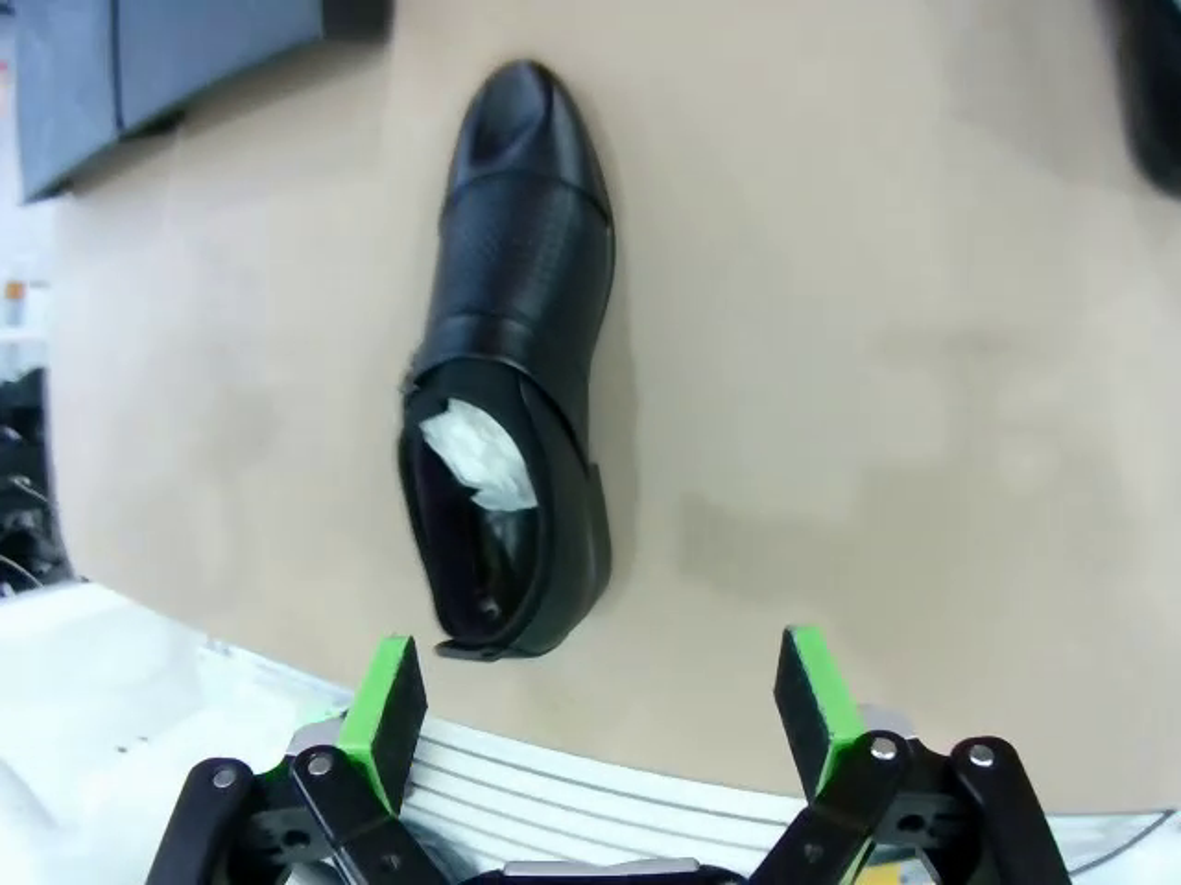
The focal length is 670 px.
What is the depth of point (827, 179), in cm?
26.8
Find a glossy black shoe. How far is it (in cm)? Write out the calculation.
Location: (526, 231)
Endpoints: (413, 359), (588, 361)
Span in pixels = sqrt((588 - 413)^2 + (361 - 359)^2) = 175 px
True span: about 7.2 cm
Distance from the camera = focal length * true span / span in pixels = 670 * 7.2 / 175 = 27.6 cm
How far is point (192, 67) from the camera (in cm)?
31.9
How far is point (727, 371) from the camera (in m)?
0.297
